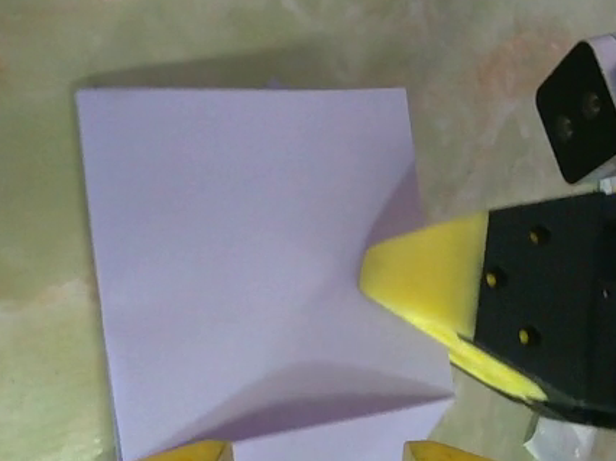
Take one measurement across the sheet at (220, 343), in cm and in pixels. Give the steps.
Actual size ≈ 8.6 cm
Opposite edges: (107, 357), (401, 321)
Size in pixels = √((401 − 107)² + (357 − 321)²) = 296 px
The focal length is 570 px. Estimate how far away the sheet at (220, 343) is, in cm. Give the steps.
Distance = focal length × actual size ÷ size in pixels = 570 × 8.6 ÷ 296 = 16.6 cm
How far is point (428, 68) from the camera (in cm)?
26.4
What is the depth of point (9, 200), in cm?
13.5
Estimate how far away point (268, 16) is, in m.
0.194
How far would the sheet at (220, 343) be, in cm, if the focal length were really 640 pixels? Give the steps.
Distance = focal length × actual size ÷ size in pixels = 640 × 8.6 ÷ 296 = 18.6 cm
